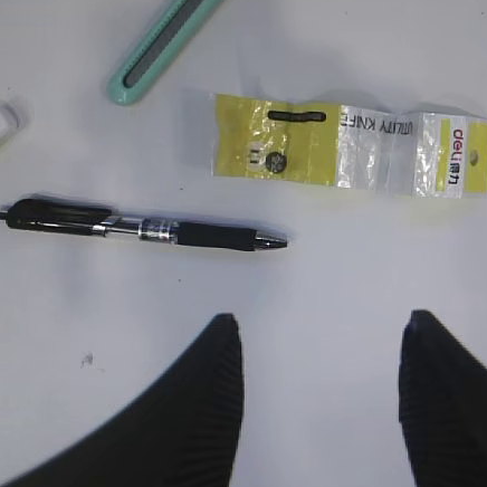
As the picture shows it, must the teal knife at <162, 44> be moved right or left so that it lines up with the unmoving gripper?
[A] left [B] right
[B]
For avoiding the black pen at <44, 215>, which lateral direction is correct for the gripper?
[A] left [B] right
[B]
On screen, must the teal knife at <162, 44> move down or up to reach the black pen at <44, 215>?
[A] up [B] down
[B]
